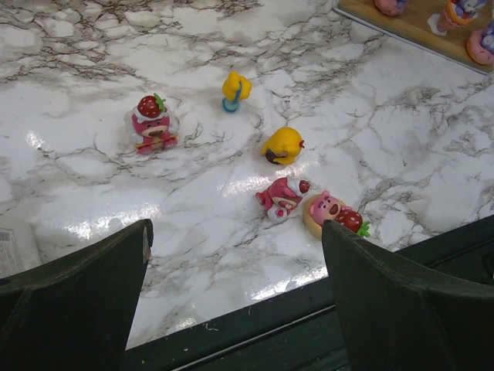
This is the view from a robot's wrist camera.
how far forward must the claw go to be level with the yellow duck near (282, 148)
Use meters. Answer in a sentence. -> The fingertips would come level with the yellow duck near (282, 148) after a forward move of 0.164m.
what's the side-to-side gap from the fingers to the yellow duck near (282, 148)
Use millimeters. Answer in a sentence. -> For the fingers to line up with the yellow duck near (282, 148), the hand should shift 42mm right.
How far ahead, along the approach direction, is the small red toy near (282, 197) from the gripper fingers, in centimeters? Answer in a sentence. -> Counting only the direction the gripper points, the small red toy near (282, 197) is ahead of the jaw tips by 11.8cm.
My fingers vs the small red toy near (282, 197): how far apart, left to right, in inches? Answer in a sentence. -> To be in line with the small red toy near (282, 197), the fingertips should slide 1.6in right.
